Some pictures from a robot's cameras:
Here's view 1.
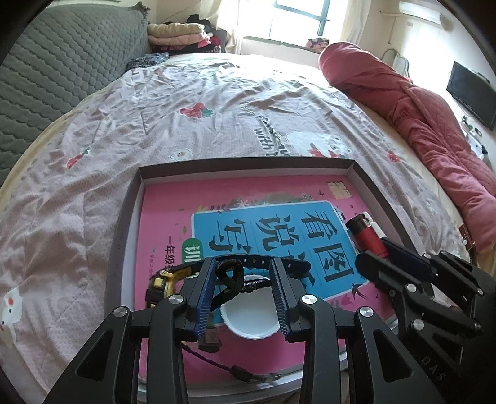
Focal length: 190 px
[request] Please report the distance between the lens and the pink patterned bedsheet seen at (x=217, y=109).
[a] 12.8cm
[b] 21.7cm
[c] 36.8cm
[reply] [c] 36.8cm
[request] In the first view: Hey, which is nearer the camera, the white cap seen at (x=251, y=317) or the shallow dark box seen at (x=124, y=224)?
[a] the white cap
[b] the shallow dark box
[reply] [a] the white cap
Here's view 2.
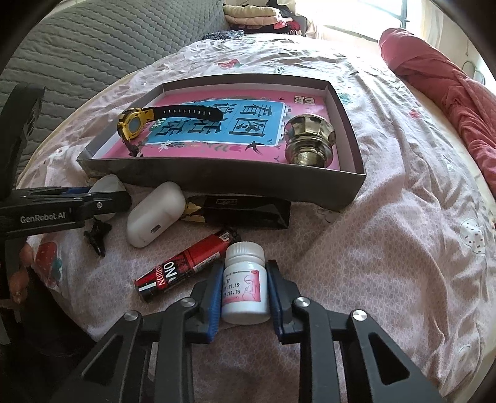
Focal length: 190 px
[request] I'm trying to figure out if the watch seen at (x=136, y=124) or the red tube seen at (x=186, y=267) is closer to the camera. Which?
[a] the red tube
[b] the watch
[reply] [a] the red tube
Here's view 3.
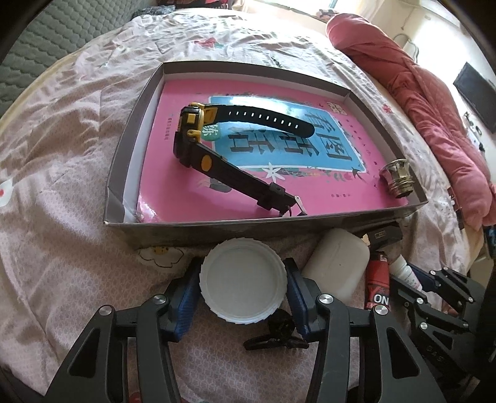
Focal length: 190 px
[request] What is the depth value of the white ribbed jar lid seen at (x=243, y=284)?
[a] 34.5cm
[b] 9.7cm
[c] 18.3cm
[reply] [b] 9.7cm
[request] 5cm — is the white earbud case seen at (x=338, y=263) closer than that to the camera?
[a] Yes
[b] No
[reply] [b] No
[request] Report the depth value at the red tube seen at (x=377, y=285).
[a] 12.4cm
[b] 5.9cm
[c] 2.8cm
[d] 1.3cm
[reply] [a] 12.4cm
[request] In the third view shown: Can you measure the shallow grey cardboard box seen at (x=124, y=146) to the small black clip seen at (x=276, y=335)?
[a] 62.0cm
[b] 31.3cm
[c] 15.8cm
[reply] [c] 15.8cm
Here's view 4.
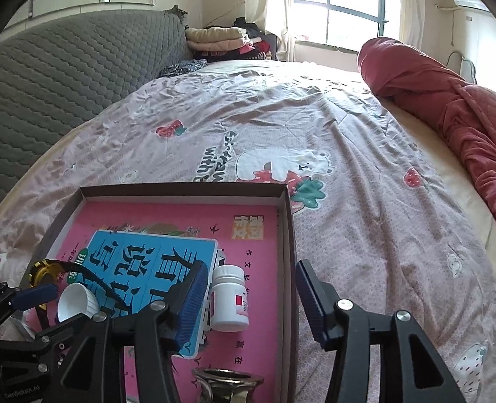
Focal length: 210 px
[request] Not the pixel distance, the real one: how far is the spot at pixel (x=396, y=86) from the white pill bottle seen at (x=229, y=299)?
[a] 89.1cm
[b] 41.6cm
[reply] [a] 89.1cm
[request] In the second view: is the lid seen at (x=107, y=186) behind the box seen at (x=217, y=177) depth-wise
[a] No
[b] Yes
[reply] [b] Yes
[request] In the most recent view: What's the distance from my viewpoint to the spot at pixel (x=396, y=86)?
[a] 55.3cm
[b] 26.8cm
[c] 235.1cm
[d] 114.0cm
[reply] [a] 55.3cm
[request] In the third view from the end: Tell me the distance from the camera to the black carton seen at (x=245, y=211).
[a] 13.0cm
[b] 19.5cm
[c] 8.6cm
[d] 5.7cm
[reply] [a] 13.0cm
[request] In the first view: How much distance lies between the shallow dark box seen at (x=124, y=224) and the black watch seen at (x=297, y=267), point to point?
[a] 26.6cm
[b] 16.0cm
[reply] [b] 16.0cm
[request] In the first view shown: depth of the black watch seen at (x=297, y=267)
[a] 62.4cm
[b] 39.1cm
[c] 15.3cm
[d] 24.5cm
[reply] [c] 15.3cm
